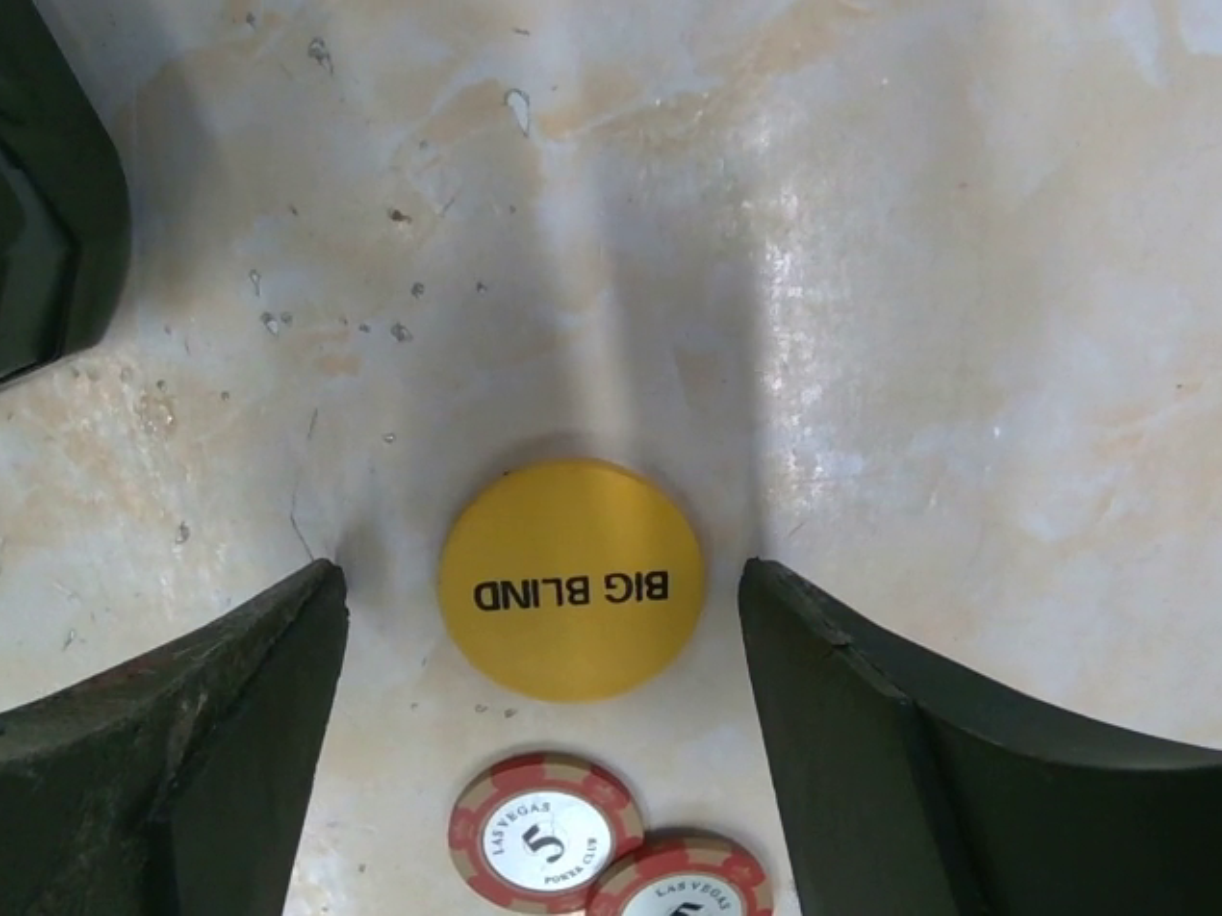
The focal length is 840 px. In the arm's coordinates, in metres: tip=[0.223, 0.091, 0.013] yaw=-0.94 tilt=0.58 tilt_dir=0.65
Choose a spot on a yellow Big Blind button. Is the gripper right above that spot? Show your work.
Yellow Big Blind button: at (572, 568)
Where the gripper would land: (548, 574)
Error right in the picture ≈ 0.004 m
Error up in the picture ≈ 0.001 m
Picture right, in the arm's axes = (cos(yaw), sin(yaw)) = (cos(-0.94), sin(-0.94)) = (0.590, -0.808)
Picture up, in the arm's axes = (-sin(yaw), cos(yaw)) = (0.808, 0.590)
Move = error right * picture right + error up * picture up = 0.004 * (0.590, -0.808) + 0.001 * (0.808, 0.590) = (0.003, -0.003) m
New position = tip + move = (0.223, 0.091) + (0.003, -0.003) = (0.226, 0.088) m
Distance to move = sqrt(0.003^2 + (-0.003)^2) = 0.004 m
Lined up (within 0.02 m)? 0.004 < 0.02, so yes
